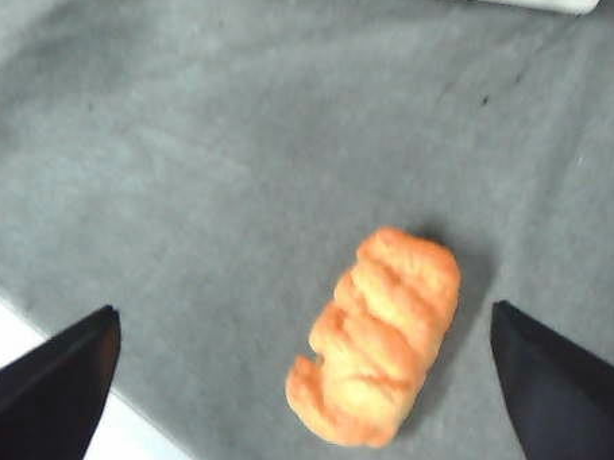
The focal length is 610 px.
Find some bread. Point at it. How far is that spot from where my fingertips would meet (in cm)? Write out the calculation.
Where the fingertips would meet: pixel (309, 323), depth ≈ 12.3 cm
Bread: pixel (377, 335), depth ≈ 28.2 cm
Ahead = object depth - fingertip depth = 28.2 - 12.3 = 15.9 cm
Right of the fingertips ≈ 3.2 cm
Down from the fingertips ≈ 4.4 cm
Straight-line distance = √(ahead² + right² + down²) = √(15.9² + 3.2² + 4.4²) = 16.8 cm
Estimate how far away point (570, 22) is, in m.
0.35
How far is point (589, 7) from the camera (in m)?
0.31
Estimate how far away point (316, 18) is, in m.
0.43
